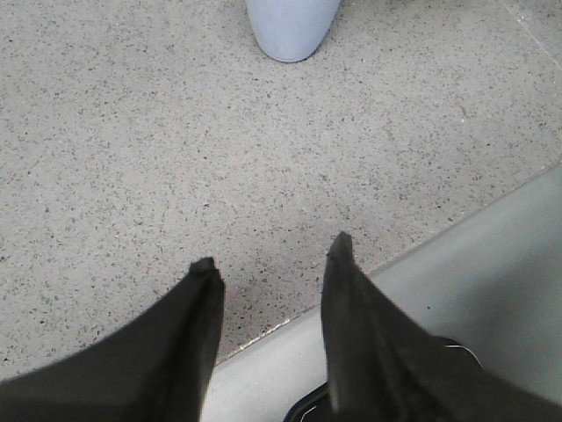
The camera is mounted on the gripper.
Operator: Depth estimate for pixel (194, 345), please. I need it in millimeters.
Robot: I'd estimate 89 mm.
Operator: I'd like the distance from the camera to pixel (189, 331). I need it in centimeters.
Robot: Close to 9 cm.
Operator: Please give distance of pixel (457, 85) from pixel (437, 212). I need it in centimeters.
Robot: I'd say 11 cm.
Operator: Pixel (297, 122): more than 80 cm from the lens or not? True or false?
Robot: False
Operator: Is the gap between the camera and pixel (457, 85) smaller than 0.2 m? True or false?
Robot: False
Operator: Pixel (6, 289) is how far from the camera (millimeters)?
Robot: Approximately 283 mm.
